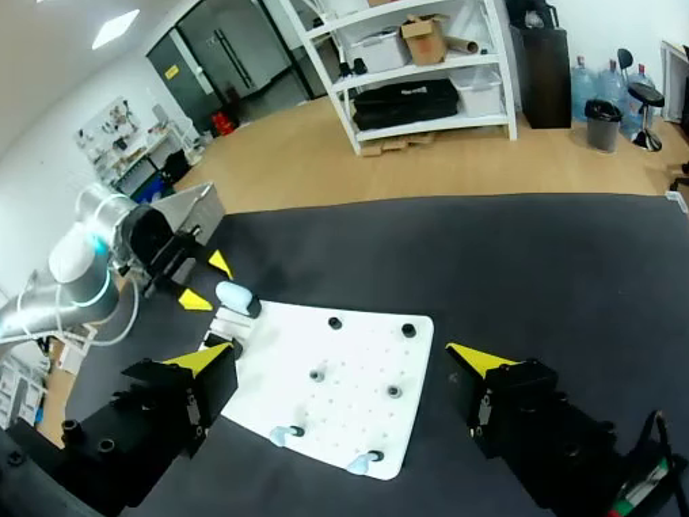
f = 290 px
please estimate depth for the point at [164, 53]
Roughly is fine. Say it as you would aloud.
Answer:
three hundred eight centimetres
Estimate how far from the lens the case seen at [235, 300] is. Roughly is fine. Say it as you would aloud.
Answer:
thirty-three centimetres
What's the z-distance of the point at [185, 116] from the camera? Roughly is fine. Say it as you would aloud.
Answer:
four hundred centimetres
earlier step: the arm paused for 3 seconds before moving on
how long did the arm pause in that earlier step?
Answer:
it paused for 3 seconds.
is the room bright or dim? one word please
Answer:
bright
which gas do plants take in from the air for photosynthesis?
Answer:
carbon dioxide
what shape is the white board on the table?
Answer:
it's a rectangle with rounded corners.
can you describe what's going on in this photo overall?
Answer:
a gripper with yellow-tipped fingers is held over a dark work surface with a white board on it, and the board has several small fittings. a white robot arm with its own yellow-tipped gripper reaches in from the left. behind the table there's a room with a wood-look floor, white shelving and some water bottles.
